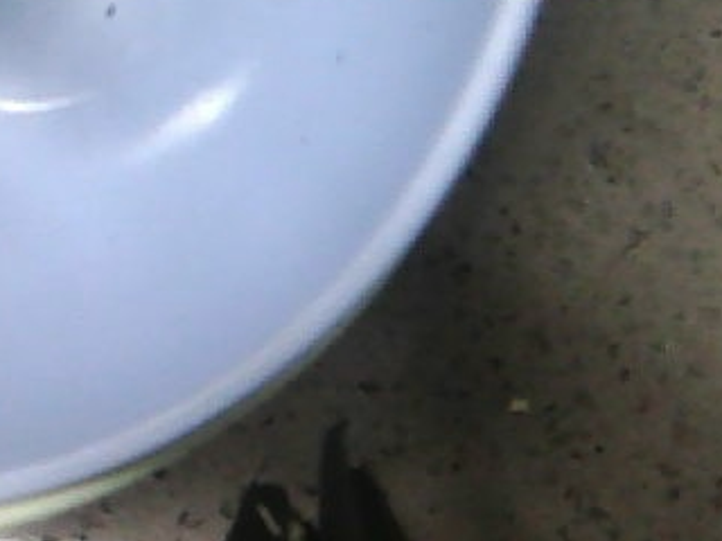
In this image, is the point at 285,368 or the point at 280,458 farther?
the point at 280,458

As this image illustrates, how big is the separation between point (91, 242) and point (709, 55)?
0.095m

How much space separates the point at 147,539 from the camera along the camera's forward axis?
146mm

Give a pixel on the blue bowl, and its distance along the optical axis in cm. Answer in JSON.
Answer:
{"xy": [32, 91], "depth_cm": 14.7}

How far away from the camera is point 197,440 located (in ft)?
0.323

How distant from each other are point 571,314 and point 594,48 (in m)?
0.041

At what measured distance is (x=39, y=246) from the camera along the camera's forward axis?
12.9cm

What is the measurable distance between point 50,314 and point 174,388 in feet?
0.086

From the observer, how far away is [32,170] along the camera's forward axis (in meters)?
0.140

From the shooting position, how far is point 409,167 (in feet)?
0.324

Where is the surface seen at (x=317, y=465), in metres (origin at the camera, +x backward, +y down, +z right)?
(-0.149, 0.026, -0.006)

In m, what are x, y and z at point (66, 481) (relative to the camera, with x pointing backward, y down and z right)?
(-0.095, 0.018, -0.026)

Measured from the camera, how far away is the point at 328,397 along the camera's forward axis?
5.96 inches

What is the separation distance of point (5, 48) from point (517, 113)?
7.3cm

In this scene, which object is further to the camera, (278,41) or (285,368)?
(278,41)

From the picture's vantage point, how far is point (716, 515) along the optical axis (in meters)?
0.148

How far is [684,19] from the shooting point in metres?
0.167
